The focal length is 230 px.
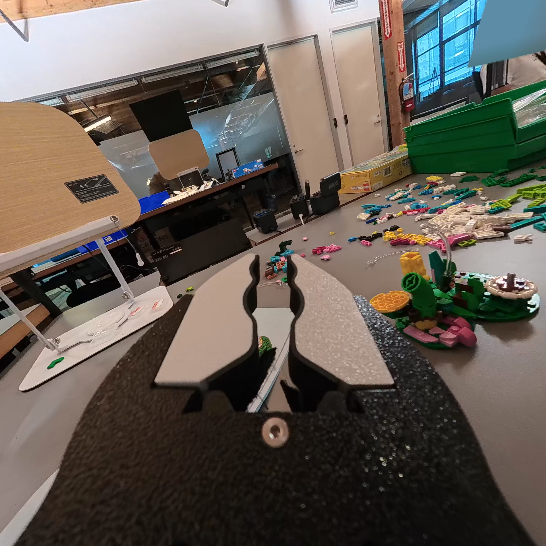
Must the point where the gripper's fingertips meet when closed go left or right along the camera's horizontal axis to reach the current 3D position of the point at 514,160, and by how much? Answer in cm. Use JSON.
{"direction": "right", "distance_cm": 45.9}

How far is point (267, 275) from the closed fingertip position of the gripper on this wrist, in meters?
0.242

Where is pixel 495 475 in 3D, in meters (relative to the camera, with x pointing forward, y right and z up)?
(0.110, 0.107, -0.097)

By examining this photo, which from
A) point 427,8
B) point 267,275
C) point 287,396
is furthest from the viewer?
point 427,8

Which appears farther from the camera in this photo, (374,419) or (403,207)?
(403,207)

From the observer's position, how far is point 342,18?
3.702 metres

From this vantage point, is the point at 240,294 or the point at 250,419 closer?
the point at 250,419

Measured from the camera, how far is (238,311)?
0.086 metres

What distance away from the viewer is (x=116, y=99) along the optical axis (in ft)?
10.202

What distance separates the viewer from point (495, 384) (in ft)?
0.469

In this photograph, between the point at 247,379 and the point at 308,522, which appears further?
the point at 247,379

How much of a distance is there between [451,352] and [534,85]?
0.738 meters

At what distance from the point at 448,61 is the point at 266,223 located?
19.425 ft

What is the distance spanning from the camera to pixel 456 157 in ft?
1.750

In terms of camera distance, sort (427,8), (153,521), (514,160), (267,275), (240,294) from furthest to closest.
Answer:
(427,8) > (514,160) > (267,275) > (240,294) > (153,521)

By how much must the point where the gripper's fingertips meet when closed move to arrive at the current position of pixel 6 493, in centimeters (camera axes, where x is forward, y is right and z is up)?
(4.3, -21.8, -18.9)

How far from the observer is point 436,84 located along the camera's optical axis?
13.848 ft

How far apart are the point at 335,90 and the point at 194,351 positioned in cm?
517.9

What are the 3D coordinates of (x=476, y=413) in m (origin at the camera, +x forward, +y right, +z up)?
(0.134, 0.119, -0.082)

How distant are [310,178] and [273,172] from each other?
71.1 centimetres

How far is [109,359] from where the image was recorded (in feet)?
1.047

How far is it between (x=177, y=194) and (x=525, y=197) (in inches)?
75.35

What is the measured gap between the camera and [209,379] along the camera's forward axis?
2.50 inches

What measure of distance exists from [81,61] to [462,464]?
14.416 feet

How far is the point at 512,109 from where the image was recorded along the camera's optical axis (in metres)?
0.397

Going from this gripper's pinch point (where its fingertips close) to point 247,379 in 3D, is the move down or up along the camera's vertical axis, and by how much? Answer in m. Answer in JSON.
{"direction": "down", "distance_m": 0.043}

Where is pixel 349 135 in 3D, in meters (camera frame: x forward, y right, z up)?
(4.392, 1.475, 2.642)
